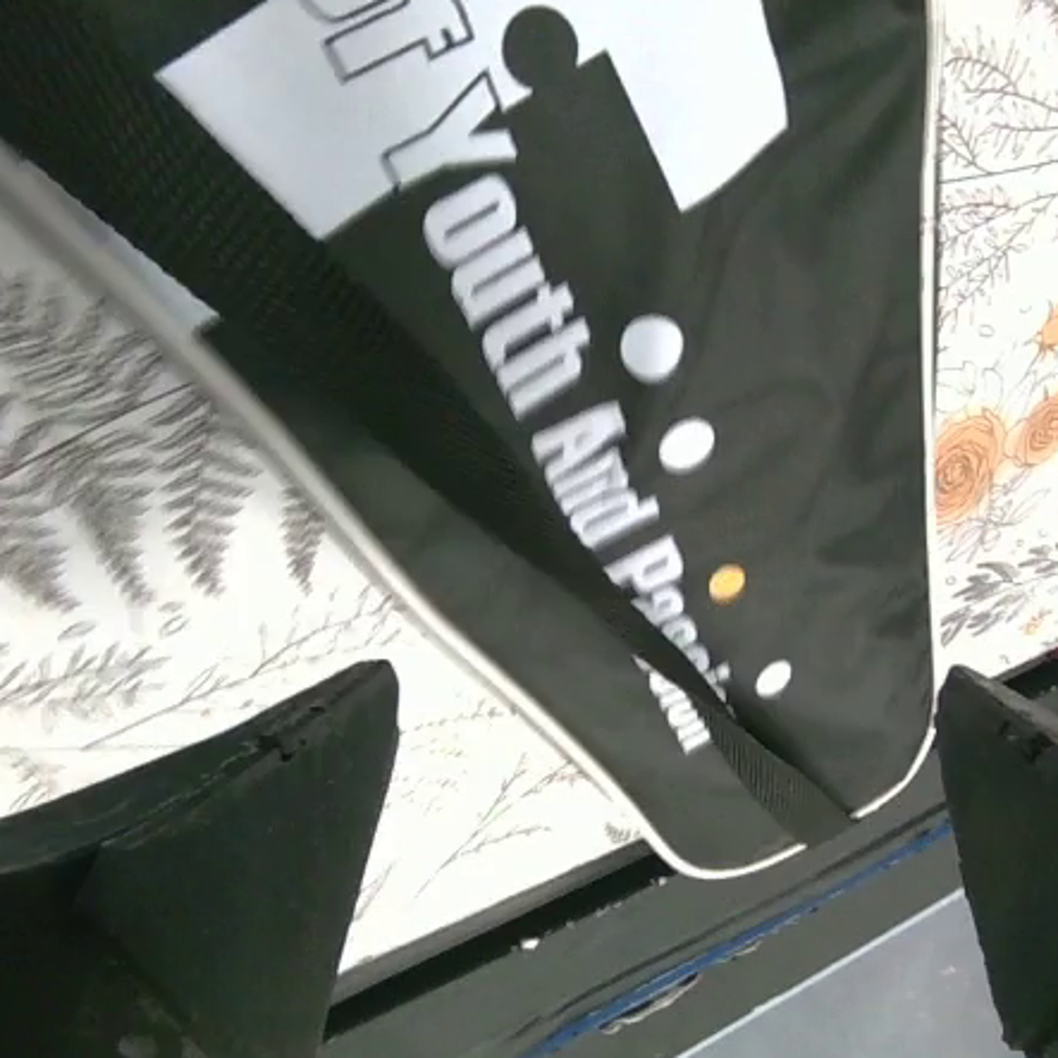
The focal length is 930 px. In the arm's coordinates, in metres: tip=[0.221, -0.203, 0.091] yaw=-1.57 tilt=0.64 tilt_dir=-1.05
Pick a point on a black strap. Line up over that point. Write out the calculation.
Black strap: at (25, 51)
Spot straight below the gripper: (528, 546)
Error right in the picture ≈ -0.060 m
Error up in the picture ≈ 0.088 m
Picture right, in the arm's axes = (cos(yaw), sin(yaw)) = (cos(-1.57), sin(-1.57)) = (0.001, -1.000)
Picture up, in the arm's axes = (-sin(yaw), cos(yaw)) = (1.000, 0.001)
Move = error right × picture right + error up × picture up = -0.060 × (0.001, -1.000) + 0.088 × (1.000, 0.001) = (0.088, 0.060) m
New position = tip + move = (0.221, -0.203) + (0.088, 0.060) = (0.309, -0.143) m
Length of the move = √(0.088² + 0.060²) = 0.107 m
Lined up already (within 0.02 m)? 0.107 ≥ 0.02, so no
